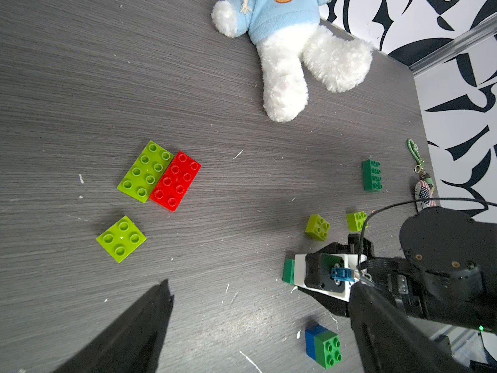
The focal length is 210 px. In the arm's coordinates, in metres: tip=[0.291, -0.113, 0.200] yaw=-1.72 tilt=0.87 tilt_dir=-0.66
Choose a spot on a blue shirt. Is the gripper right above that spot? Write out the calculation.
Blue shirt: pixel (274, 14)
Where the gripper would land: (180, 261)
Offset right in the picture ≈ 0.093 m
Offset up in the picture ≈ 0.326 m
Picture right, in the arm's axes = (cos(yaw), sin(yaw)) = (cos(-1.72), sin(-1.72)) = (-0.149, -0.989)
Picture up, in the arm's axes = (-sin(yaw), cos(yaw)) = (0.989, -0.149)
Move = offset right × picture right + offset up × picture up = 0.093 × (-0.149, -0.989) + 0.326 × (0.989, -0.149) = (0.309, -0.141) m
Goal = tip + move = (0.291, -0.113) + (0.309, -0.141) = (0.600, -0.254) m
Distance to move = √(0.309² + (-0.141)²) = 0.340 m
Lined up (within 0.02 m)? 0.340 ≥ 0.02, so no
